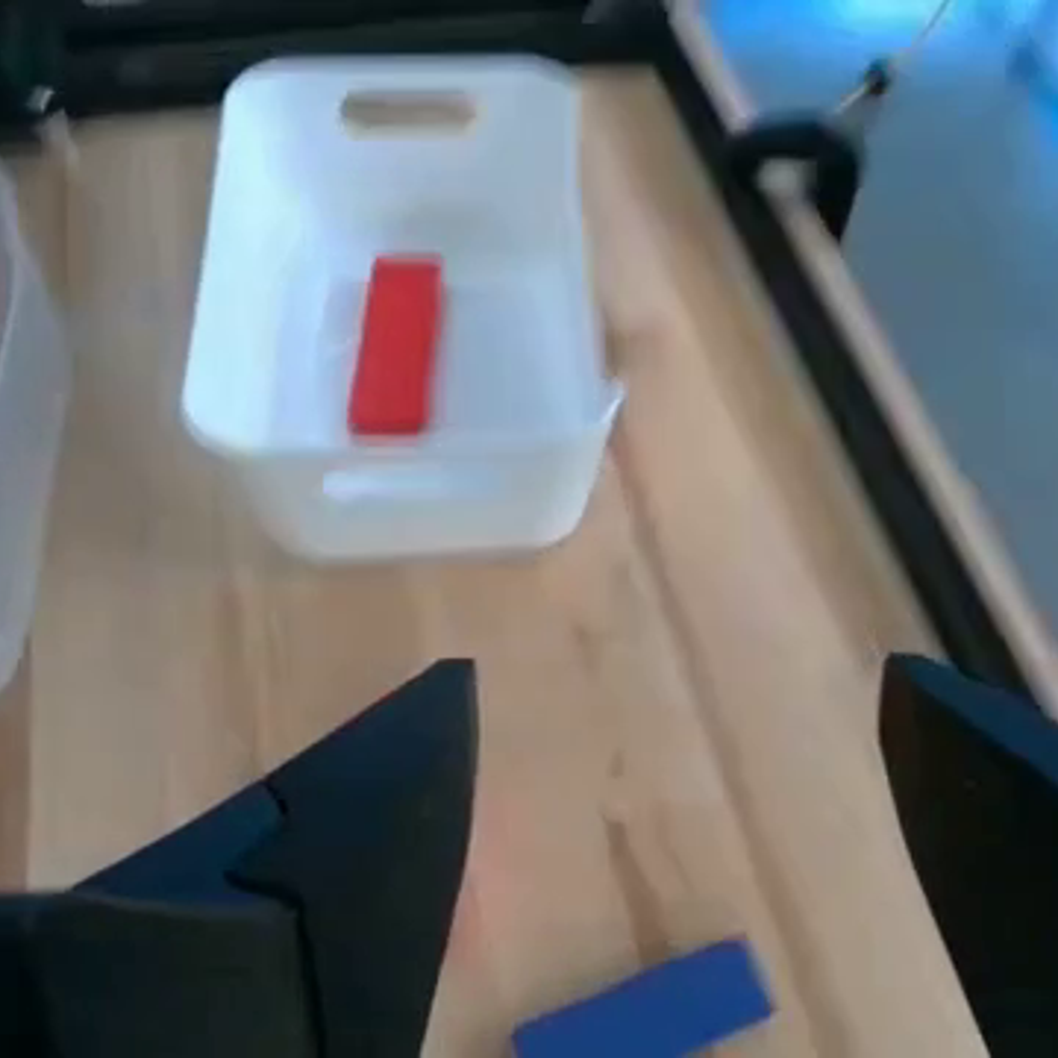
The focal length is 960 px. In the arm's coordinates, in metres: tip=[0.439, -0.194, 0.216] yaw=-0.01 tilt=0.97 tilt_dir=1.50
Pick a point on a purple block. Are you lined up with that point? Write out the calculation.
Purple block: pixel (642, 1003)
Where the gripper would land if it went straight down: (579, 993)
Offset right in the picture ≈ 0.018 m
Offset up in the picture ≈ -0.002 m
Picture right, in the arm's axes = (cos(yaw), sin(yaw)) = (cos(-0.01), sin(-0.01)) = (1.000, -0.010)
Picture up, in the arm's axes = (-sin(yaw), cos(yaw)) = (0.010, 1.000)
Move = offset right · picture right + offset up · picture up = 0.018 · (1.000, -0.010) + (-0.002) · (0.010, 1.000) = (0.018, -0.002) m
Goal = tip + move = (0.439, -0.194) + (0.018, -0.002) = (0.457, -0.196) m
Length of the move = √(0.018² + (-0.002)²) = 0.018 m
Lined up (within 0.02 m)? 0.018 < 0.02, so yes
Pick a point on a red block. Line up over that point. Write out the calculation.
Red block: pixel (401, 339)
Where the gripper would land if it went straight down: (579, 993)
Offset right in the picture ≈ -0.079 m
Offset up in the picture ≈ 0.245 m
Picture right, in the arm's axes = (cos(yaw), sin(yaw)) = (cos(-0.01), sin(-0.01)) = (1.000, -0.010)
Picture up, in the arm's axes = (-sin(yaw), cos(yaw)) = (0.010, 1.000)
Move = offset right · picture right + offset up · picture up = -0.079 · (1.000, -0.010) + 0.245 · (0.010, 1.000) = (-0.077, 0.246) m
Goal = tip + move = (0.439, -0.194) + (-0.077, 0.246) = (0.362, 0.052) m
Length of the move = √((-0.077)² + 0.246²) = 0.258 m
Lined up to begin with (within 0.02 m)? 0.258 ≥ 0.02, so no
